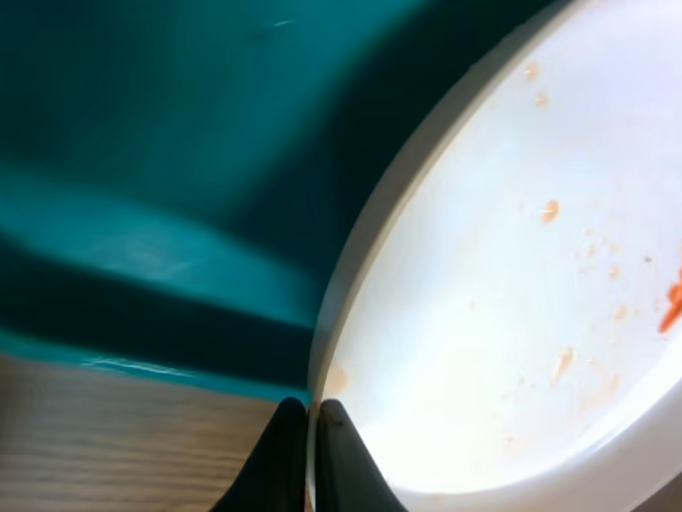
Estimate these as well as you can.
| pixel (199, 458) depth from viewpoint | 0.15 meters |
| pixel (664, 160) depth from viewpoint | 0.13 meters |
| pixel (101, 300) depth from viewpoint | 0.11 meters |
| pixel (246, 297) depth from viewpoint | 0.12 meters |
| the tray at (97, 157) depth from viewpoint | 0.09 meters |
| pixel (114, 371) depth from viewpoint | 0.12 meters |
